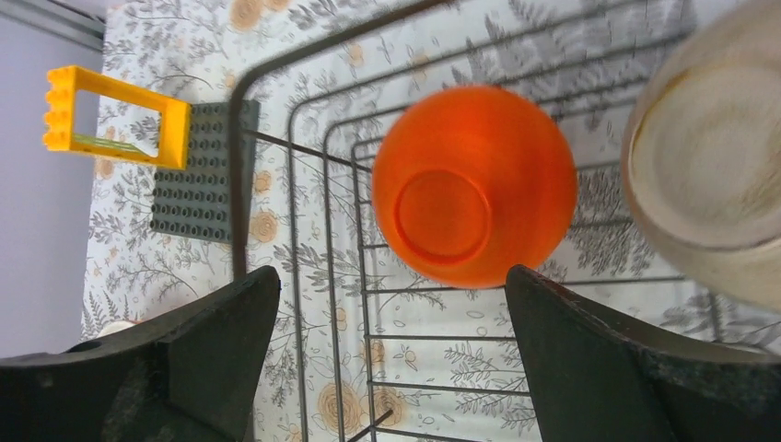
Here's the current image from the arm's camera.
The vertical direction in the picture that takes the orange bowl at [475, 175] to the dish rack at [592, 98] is up.
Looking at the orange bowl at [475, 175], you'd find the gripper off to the left in this shot.
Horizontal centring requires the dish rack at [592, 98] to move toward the left.
